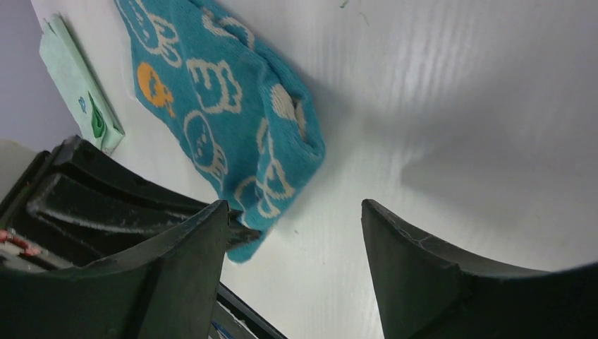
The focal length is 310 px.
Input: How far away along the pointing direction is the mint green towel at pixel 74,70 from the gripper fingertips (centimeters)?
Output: 29.1 cm
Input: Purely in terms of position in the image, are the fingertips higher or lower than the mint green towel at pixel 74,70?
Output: lower
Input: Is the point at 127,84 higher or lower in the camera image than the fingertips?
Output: higher
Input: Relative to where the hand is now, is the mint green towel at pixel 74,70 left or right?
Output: left
